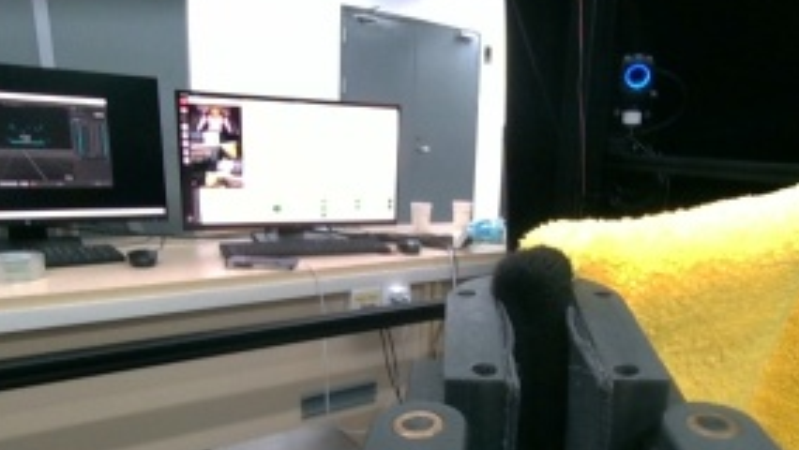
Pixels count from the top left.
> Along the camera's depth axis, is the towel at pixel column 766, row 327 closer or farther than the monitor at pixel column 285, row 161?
closer
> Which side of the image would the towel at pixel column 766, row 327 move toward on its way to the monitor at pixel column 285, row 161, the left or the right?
left
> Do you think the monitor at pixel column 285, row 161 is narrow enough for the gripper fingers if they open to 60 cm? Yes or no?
Yes
